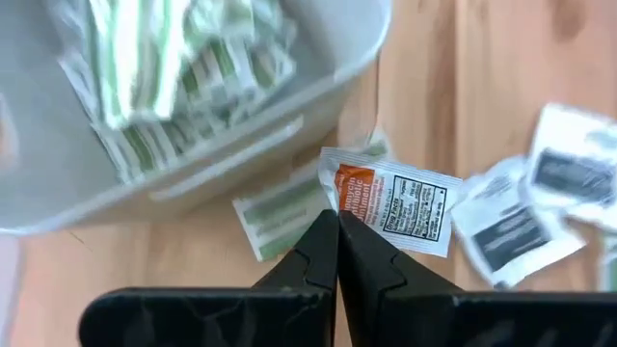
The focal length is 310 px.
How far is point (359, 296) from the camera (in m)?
0.077
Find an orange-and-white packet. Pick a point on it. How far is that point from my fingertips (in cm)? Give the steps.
Where the fingertips would meet: pixel (339, 232), depth ≈ 11.0 cm
Orange-and-white packet: pixel (399, 197), depth ≈ 16.0 cm
Forward = object depth - fingertip depth = 16.0 - 11.0 = 5.0 cm
Right of the fingertips ≈ 3.5 cm
Down from the fingertips ≈ -0.9 cm
Straight-line distance = sqrt(forward^2 + right^2 + down^2) = sqrt(5.0^2 + 3.5^2 + (-0.9)^2) = 6.2 cm
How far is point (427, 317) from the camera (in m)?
0.045
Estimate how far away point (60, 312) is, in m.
0.152
